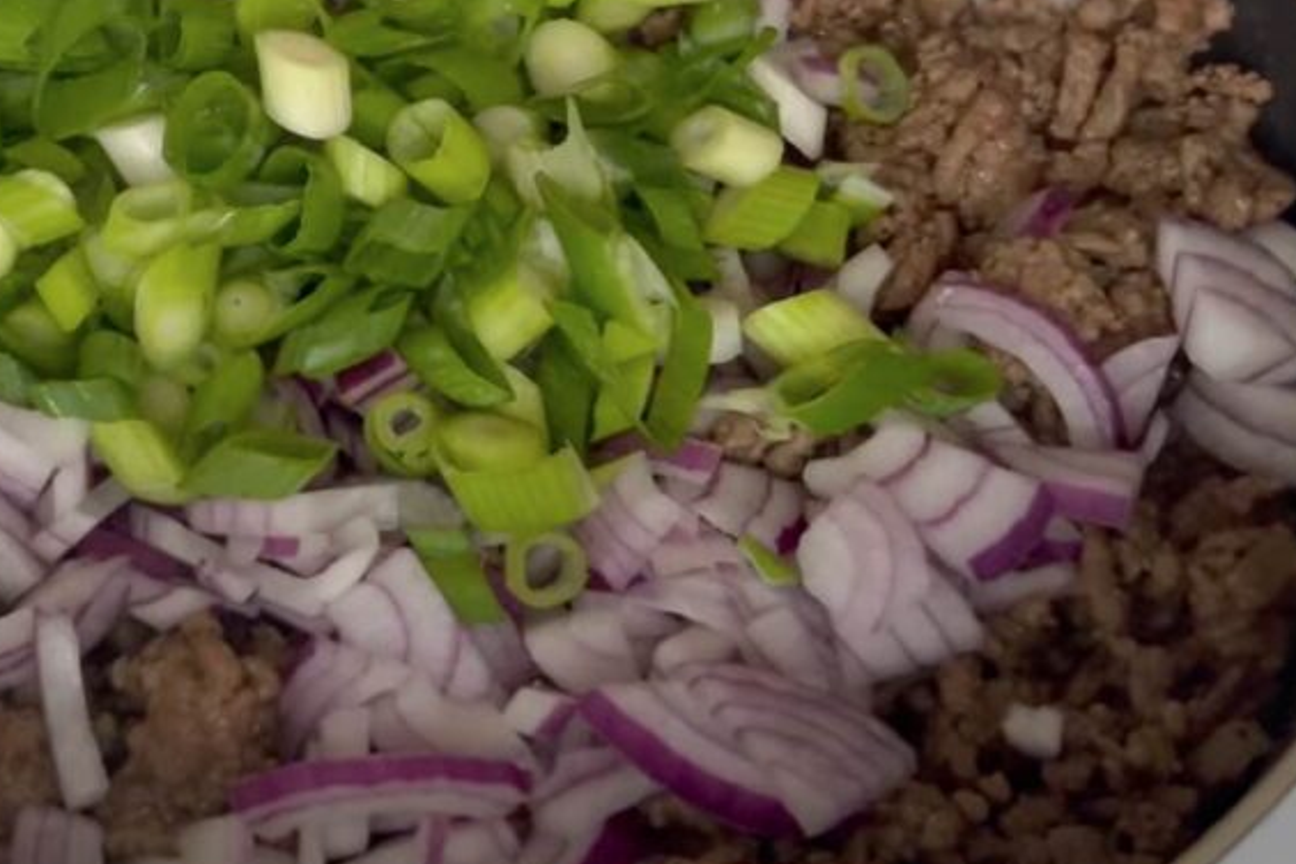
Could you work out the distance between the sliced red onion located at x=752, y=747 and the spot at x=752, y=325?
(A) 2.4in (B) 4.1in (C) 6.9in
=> A
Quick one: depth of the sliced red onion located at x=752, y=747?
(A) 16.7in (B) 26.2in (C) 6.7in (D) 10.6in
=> A
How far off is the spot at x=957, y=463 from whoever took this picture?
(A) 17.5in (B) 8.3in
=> A
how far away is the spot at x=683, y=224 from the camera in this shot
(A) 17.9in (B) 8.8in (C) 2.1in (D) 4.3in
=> A
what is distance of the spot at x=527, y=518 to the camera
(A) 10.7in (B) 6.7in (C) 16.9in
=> C
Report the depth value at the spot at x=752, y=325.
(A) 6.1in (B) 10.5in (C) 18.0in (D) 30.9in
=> C
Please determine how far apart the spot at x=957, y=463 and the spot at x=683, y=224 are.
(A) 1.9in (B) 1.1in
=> A
